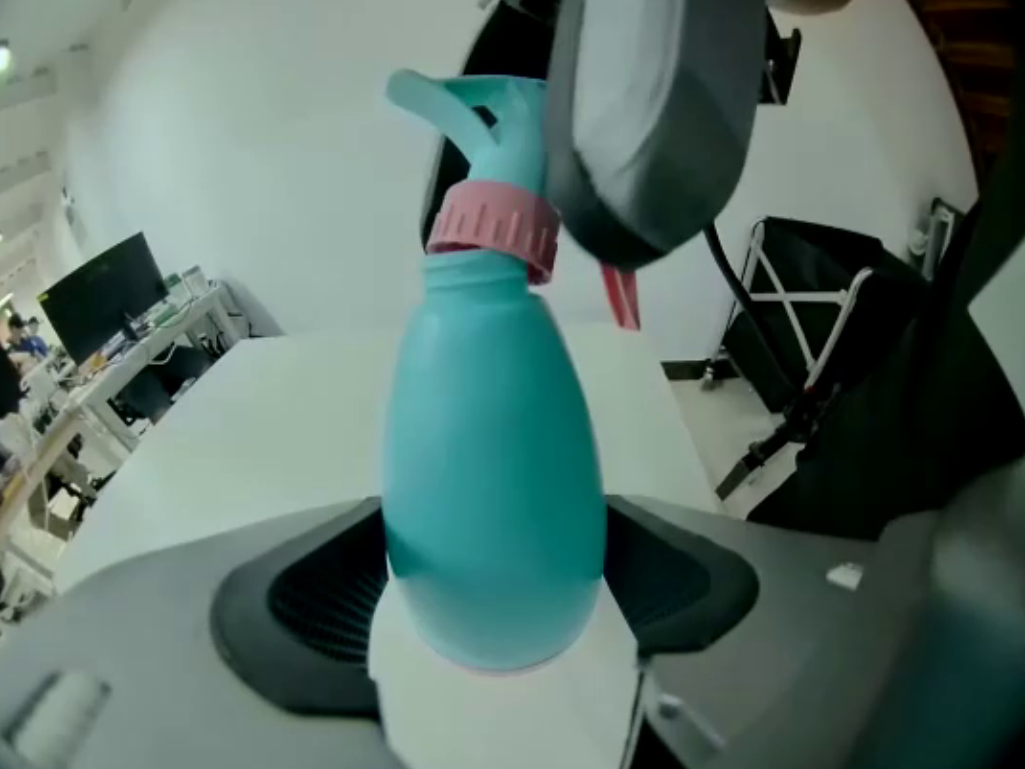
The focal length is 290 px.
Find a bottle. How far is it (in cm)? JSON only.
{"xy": [493, 511], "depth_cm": 7.3}
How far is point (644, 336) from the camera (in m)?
0.363
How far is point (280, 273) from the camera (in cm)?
119.2
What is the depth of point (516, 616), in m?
0.078
